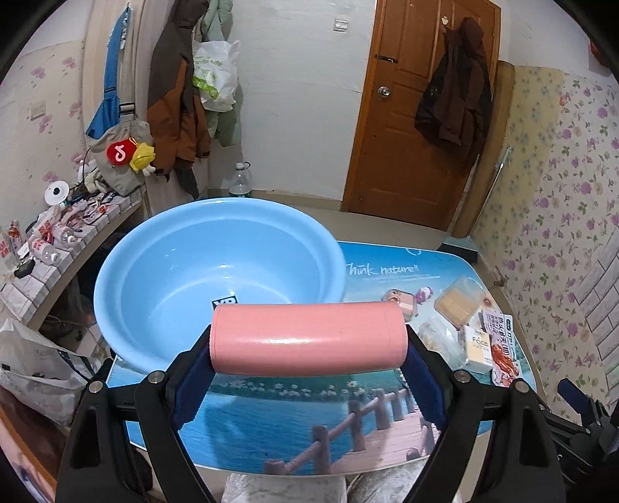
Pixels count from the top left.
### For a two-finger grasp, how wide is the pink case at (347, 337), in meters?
0.032 m

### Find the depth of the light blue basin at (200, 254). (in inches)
12.2 in

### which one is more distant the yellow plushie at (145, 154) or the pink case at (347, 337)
the yellow plushie

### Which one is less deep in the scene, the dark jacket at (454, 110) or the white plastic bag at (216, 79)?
the white plastic bag

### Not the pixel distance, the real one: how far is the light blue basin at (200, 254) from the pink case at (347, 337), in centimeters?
27.5 cm

